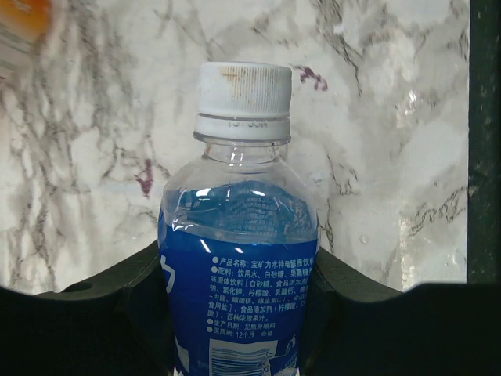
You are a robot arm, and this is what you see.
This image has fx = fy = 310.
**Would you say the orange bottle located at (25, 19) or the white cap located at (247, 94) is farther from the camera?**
The orange bottle.

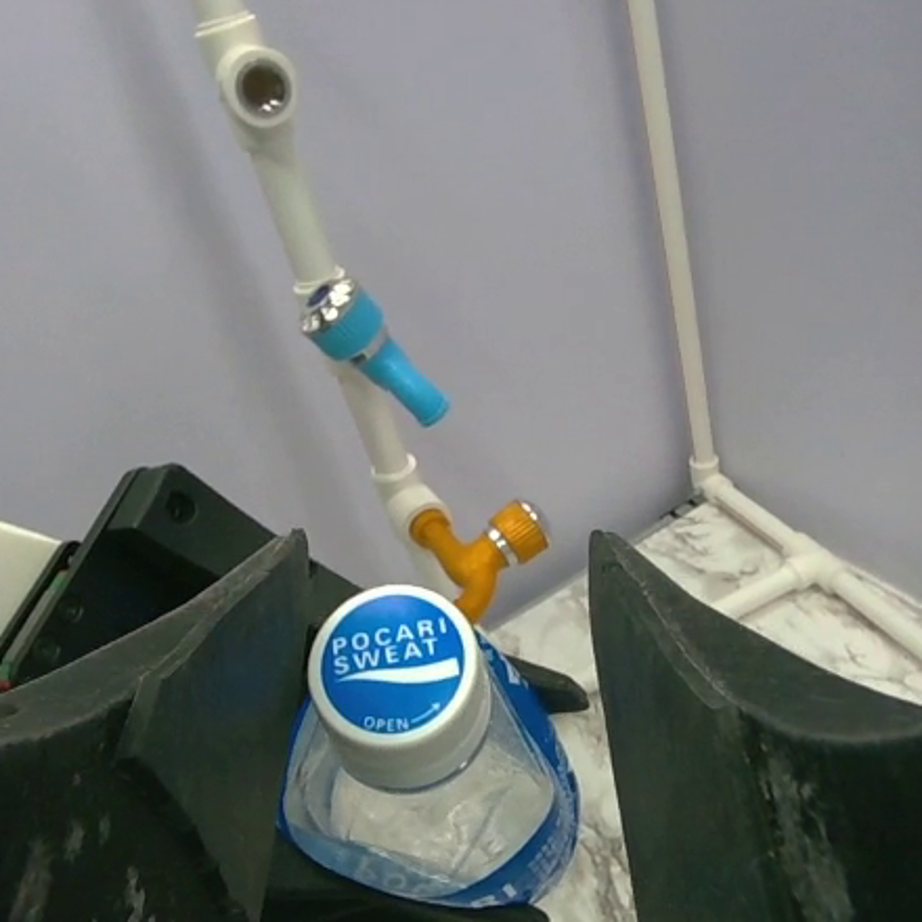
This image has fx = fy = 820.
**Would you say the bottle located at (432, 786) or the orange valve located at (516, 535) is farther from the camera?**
The orange valve.

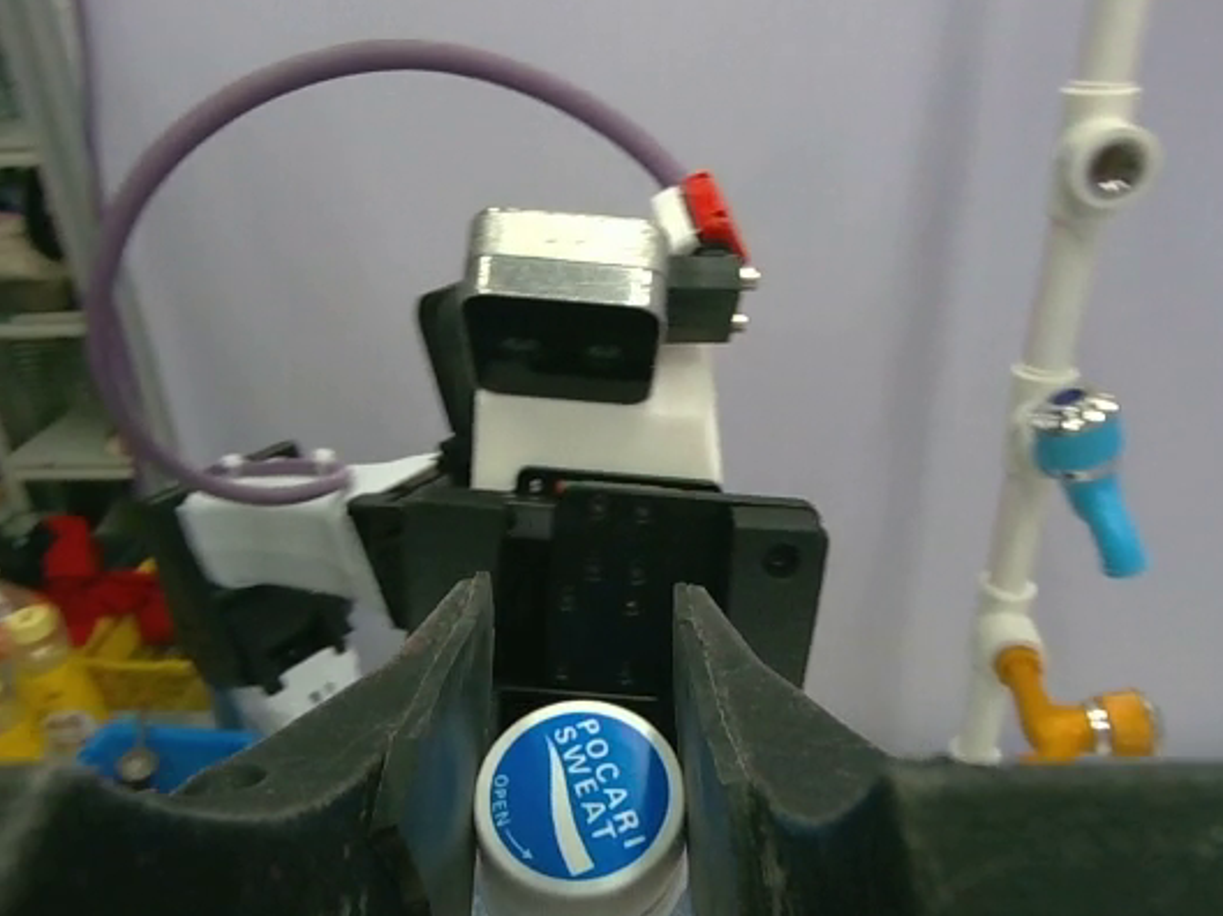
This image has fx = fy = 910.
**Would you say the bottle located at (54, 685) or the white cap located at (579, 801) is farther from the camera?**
The bottle.

